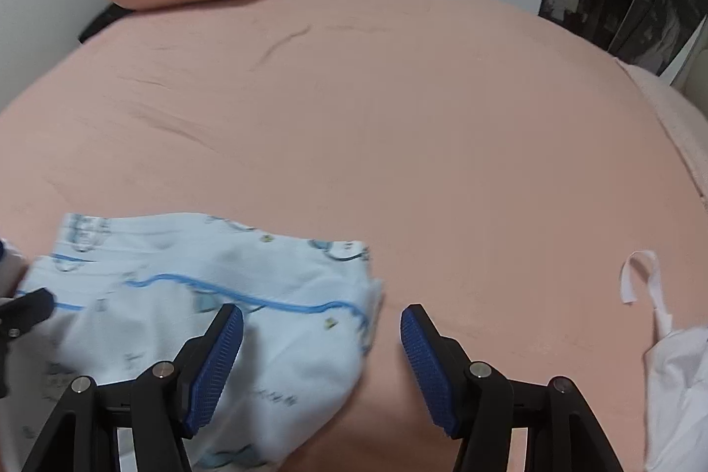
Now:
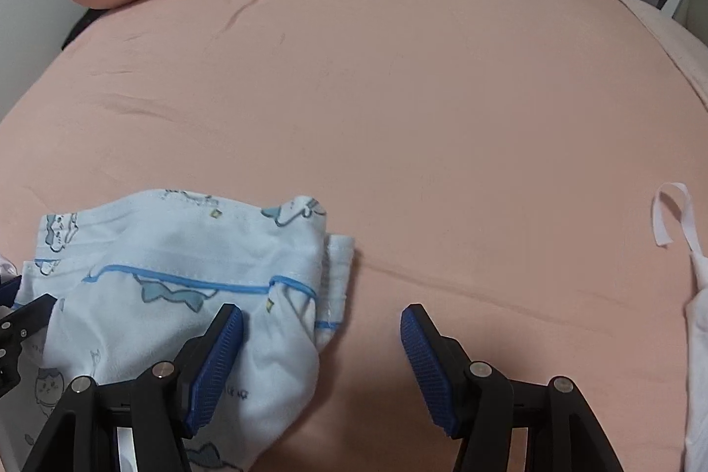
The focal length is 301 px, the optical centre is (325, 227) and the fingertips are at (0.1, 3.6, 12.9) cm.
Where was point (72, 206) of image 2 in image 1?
[102, 211]
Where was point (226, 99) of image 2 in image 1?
[264, 135]
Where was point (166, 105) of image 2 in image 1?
[203, 129]
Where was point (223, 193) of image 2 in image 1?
[261, 224]
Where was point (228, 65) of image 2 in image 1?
[265, 101]
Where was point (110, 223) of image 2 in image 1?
[147, 236]
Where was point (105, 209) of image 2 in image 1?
[141, 221]
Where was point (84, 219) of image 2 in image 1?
[116, 226]
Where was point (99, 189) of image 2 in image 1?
[133, 200]
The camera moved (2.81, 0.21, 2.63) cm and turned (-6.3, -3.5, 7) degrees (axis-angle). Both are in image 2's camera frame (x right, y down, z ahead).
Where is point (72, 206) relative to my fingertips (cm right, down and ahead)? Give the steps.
Match in image 1: (102, 211)
Lens distortion: too large to triangulate
Depth ≈ 17.8 cm
Right of the camera ≈ -20.4 cm
Down from the camera ≈ -1.7 cm
From the fingertips = (right, down, depth) - fingertips = (-20.4, -1.7, 17.8) - (0.1, 3.6, 12.9) = (-20.5, -5.3, 4.9) cm
If I closed now, would that point be between the fingertips? no
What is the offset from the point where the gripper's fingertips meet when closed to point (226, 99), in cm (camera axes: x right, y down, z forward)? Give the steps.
Match in image 1: (264, 135)
Lens distortion: too large to triangulate
Depth ≈ 19.6 cm
Right of the camera ≈ -7.2 cm
Down from the camera ≈ -9.3 cm
From the fingertips = (right, down, depth) - fingertips = (-7.2, -9.3, 19.6) - (0.1, 3.6, 12.9) = (-7.3, -12.9, 6.7) cm
If I closed now, would that point be between the fingertips? no
